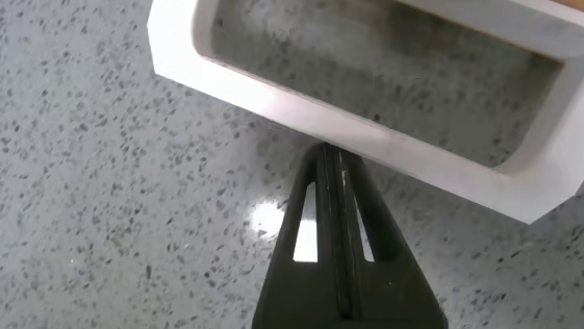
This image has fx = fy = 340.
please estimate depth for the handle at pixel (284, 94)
121 mm

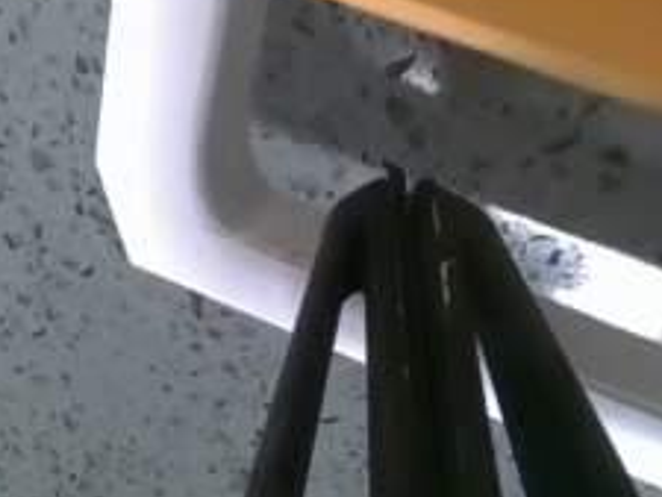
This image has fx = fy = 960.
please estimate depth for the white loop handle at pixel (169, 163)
126 mm

